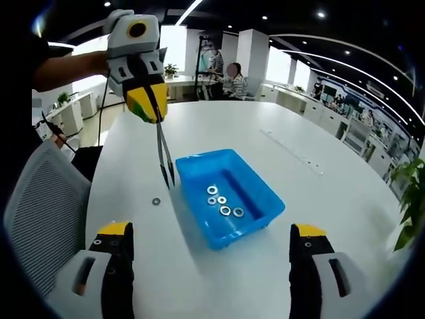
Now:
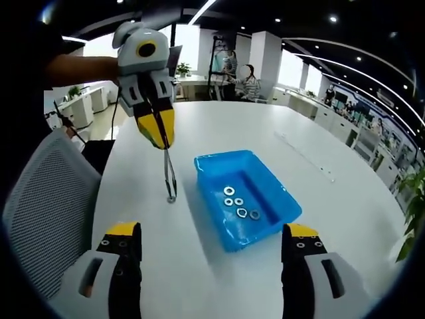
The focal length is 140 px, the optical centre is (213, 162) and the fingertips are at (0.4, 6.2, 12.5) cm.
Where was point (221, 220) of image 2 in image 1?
[204, 219]
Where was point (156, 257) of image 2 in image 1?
[145, 257]
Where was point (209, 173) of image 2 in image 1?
[191, 173]
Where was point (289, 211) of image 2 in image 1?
[273, 207]
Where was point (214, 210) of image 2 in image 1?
[197, 209]
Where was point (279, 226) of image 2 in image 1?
[263, 223]
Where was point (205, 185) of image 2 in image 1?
[188, 186]
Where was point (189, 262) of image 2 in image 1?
[175, 260]
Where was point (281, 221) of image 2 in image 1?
[265, 217]
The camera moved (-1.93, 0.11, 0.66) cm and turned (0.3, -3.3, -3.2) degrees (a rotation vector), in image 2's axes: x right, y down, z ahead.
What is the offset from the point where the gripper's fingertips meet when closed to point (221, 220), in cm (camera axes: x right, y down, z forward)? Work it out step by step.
Same point in image 1: (204, 219)
Lens distortion: too large to triangulate
Estimated depth ≈ 16.2 cm
Right of the camera ≈ 1.0 cm
Down from the camera ≈ 7.2 cm
From the fingertips = (right, down, depth) - fingertips = (1.0, 7.2, 16.2) - (0.4, 6.2, 12.5) = (0.6, 1.0, 3.7) cm
Would the fingertips close on that exact spot? no
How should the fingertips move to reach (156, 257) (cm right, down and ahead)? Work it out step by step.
Same point in image 1: (145, 257)
Lens distortion: too large to triangulate
Estimated depth ≈ 14.8 cm
Right of the camera ≈ -7.9 cm
Down from the camera ≈ 13.1 cm
From the fingertips = (right, down, depth) - fingertips = (-7.9, 13.1, 14.8) - (0.4, 6.2, 12.5) = (-8.3, 6.9, 2.3) cm
Would the fingertips close on that exact spot? no
